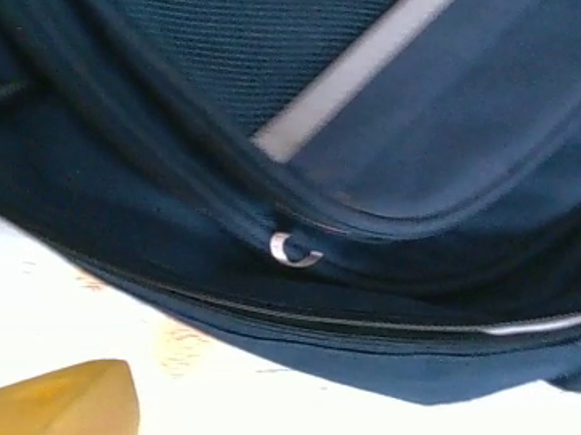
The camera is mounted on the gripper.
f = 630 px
Q: To line the tool tip up with the bag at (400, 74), do you move up or down in the image?
A. up
B. down
A: A.
Q: How far should I advance the hand so its fingertips are level with the bag?
A. 20 cm
B. 11 cm
A: B.
